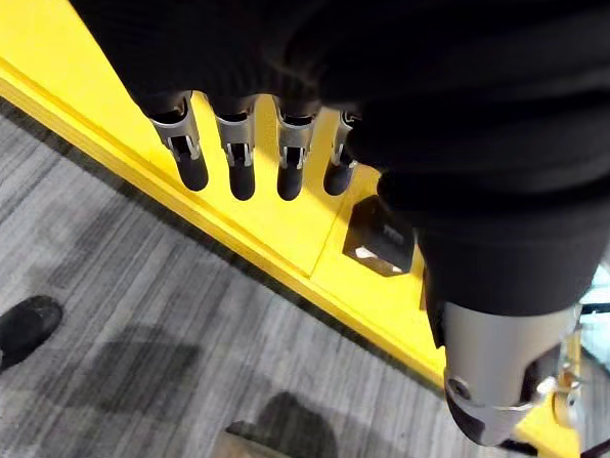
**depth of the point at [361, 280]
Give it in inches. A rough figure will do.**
About 20in.

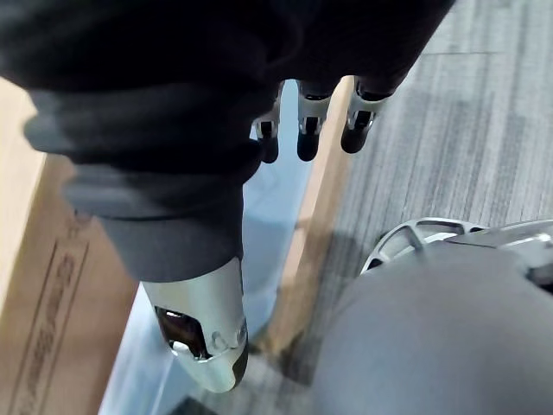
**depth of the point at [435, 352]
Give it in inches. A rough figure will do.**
About 4in.

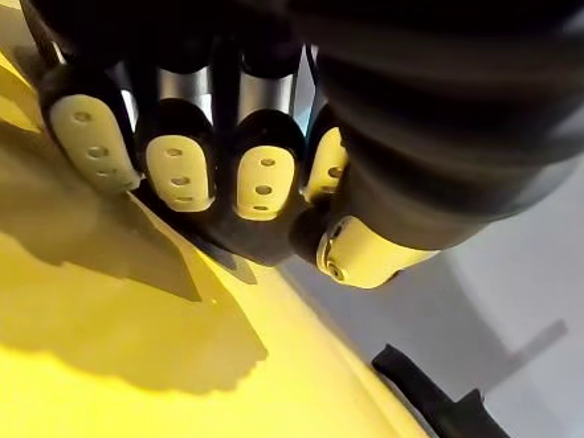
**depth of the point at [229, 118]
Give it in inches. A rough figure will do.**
About 4in.

